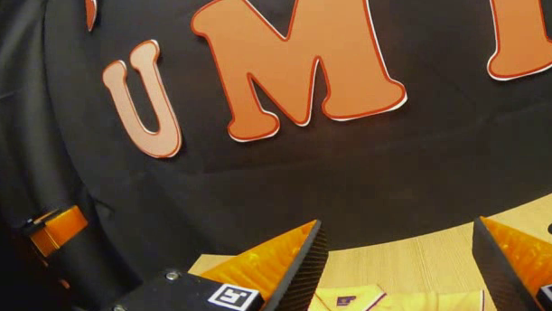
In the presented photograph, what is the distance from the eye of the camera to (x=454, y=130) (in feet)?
1.448

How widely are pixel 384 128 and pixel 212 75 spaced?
352 mm

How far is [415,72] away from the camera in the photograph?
0.413 meters

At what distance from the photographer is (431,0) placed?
34.6 cm

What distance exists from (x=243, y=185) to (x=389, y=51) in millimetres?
450

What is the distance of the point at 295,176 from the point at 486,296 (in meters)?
0.455

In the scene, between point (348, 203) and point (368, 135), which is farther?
point (348, 203)

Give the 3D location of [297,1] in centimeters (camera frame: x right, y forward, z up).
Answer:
(1.8, 42.9, 29.1)

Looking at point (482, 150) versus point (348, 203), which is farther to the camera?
point (348, 203)

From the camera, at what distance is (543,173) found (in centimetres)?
43.0

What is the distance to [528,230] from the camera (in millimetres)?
430

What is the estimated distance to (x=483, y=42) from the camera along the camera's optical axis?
0.344 meters

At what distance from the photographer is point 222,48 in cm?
51.6

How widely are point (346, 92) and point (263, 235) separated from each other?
0.482 metres

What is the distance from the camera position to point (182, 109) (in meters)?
0.619

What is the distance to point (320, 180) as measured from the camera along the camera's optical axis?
58.9cm

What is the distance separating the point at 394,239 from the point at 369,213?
0.377 ft

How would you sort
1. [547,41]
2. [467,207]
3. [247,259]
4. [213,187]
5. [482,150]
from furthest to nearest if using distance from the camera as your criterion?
[213,187], [467,207], [482,150], [547,41], [247,259]

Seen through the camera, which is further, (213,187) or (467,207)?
(213,187)

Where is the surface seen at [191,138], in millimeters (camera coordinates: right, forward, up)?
(-196, 647, 33)

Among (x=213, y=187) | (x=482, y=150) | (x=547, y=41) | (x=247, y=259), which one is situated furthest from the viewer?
(x=213, y=187)

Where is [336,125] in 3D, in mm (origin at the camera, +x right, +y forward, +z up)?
(109, 508, 62)

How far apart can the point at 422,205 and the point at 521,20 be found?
471 millimetres
